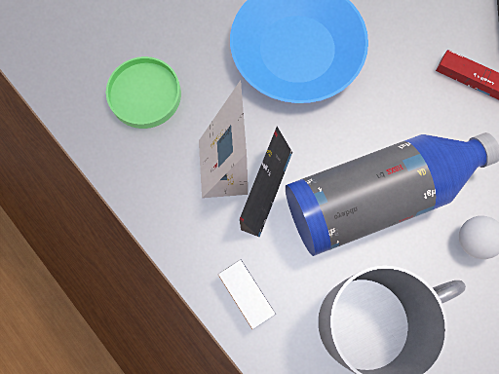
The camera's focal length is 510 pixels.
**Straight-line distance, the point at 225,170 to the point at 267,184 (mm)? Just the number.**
61

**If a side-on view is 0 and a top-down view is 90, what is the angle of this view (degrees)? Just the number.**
75

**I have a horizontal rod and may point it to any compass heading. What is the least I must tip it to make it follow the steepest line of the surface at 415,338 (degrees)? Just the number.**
88

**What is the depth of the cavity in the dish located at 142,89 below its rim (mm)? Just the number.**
10

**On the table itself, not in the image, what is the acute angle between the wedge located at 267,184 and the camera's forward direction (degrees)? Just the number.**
23

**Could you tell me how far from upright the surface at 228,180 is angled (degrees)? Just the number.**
0

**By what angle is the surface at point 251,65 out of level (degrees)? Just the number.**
33

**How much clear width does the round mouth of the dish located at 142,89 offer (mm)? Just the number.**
71

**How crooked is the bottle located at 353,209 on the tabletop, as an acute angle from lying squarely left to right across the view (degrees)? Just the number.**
21

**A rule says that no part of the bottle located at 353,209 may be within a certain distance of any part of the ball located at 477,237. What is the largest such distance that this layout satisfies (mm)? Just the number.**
24

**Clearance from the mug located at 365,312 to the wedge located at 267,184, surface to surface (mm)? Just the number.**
82

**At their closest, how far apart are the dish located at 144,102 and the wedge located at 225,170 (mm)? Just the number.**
38

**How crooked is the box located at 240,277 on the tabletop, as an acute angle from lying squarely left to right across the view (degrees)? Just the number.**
57

